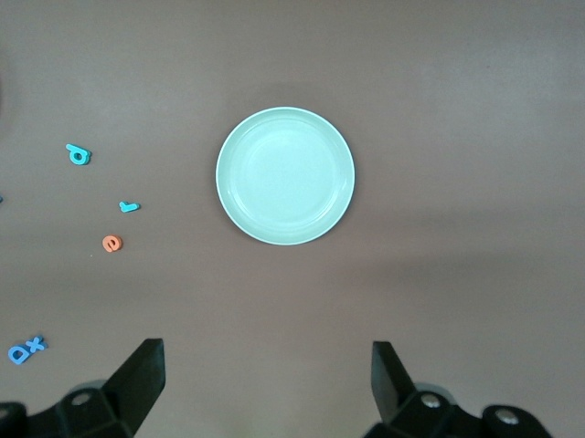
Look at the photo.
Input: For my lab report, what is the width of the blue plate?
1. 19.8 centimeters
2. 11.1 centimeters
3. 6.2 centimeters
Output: 1
